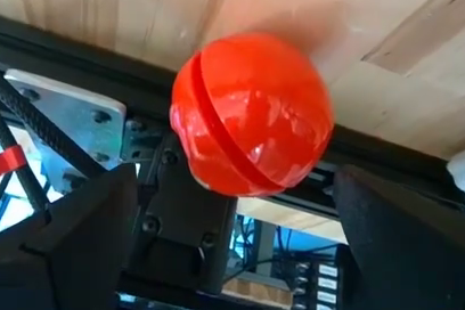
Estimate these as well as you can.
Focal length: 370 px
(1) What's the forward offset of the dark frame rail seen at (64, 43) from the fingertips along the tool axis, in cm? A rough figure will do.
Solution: 6 centimeters.
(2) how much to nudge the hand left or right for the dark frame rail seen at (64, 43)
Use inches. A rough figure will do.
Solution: Maybe 3 inches to the left.
